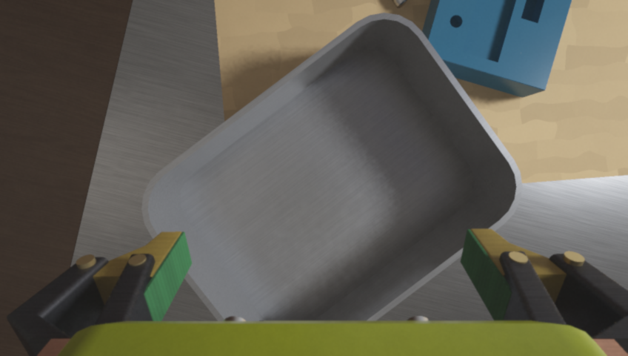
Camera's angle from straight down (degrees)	2
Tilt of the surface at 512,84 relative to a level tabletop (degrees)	89
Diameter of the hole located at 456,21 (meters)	0.012
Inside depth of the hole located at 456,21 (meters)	0.007
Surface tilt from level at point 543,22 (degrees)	1
